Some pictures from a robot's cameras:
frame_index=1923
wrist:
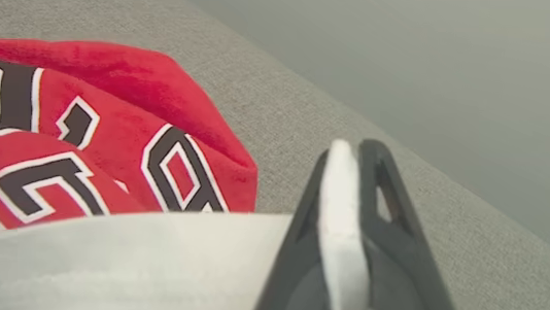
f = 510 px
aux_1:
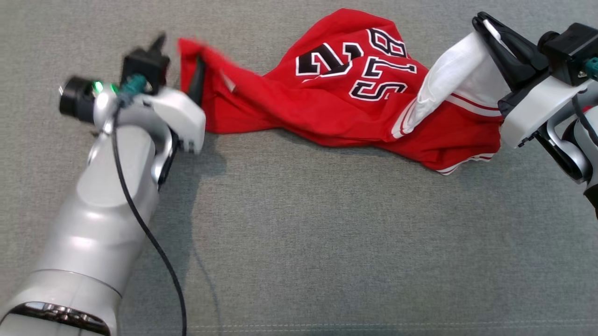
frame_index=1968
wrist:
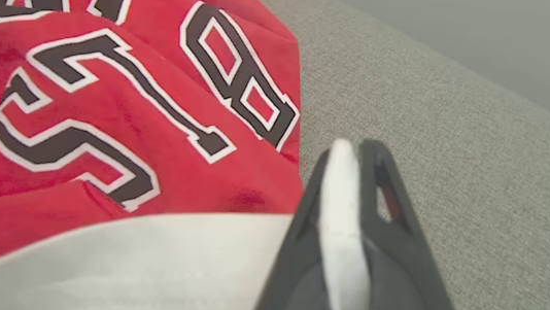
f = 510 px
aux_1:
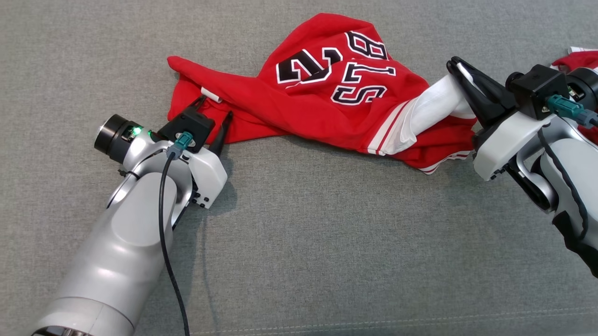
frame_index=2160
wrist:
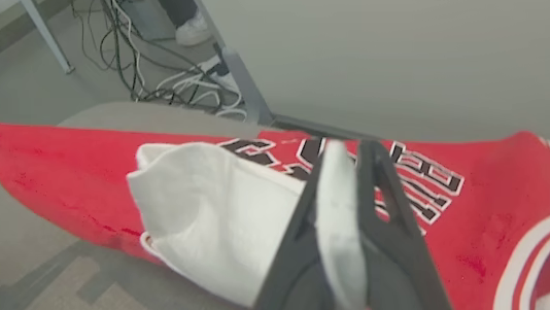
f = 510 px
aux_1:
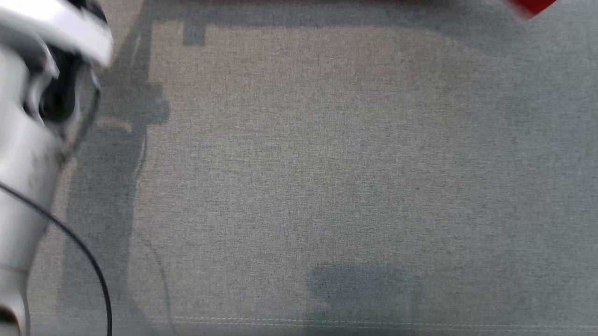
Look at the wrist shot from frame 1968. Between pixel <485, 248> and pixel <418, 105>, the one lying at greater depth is pixel <418, 105>.
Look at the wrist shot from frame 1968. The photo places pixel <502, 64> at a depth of 23 in.
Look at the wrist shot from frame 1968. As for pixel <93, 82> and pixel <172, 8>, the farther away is pixel <172, 8>.
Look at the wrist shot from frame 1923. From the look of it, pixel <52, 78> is 9 in from the camera.
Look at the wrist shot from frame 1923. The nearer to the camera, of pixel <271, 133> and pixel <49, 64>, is pixel <49, 64>.
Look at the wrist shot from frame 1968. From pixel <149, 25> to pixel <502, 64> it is 20 in.
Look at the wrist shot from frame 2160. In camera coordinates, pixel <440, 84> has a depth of 27 in.
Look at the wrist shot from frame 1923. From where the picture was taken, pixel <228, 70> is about 14 in away.
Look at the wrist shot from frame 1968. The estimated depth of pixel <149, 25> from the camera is 8 in.
